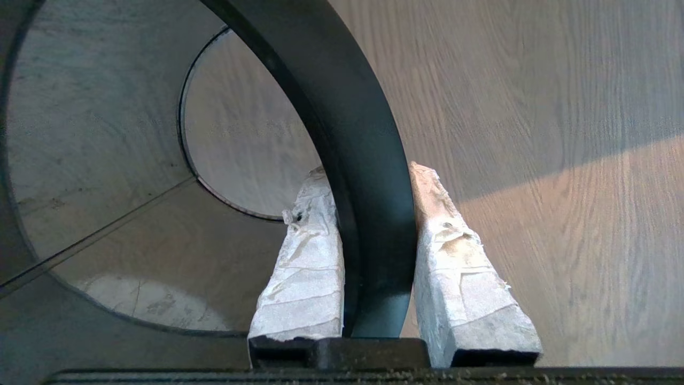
So how far is the spot at pixel <630, 351> from the spot at pixel <546, 172>? [centimetres]
~41.0 cm
Compute the norm of the vector from the spot at pixel <517, 16> to the wood floor seen at <534, 133>. [centimetres]
~18.0 cm
How far is the wood floor seen at <534, 133> from me, looking through this camera? [centimetres]
~55.4 cm
What's the camera depth reading for the spot at pixel <251, 104>? [centimetres]
~50.9 cm
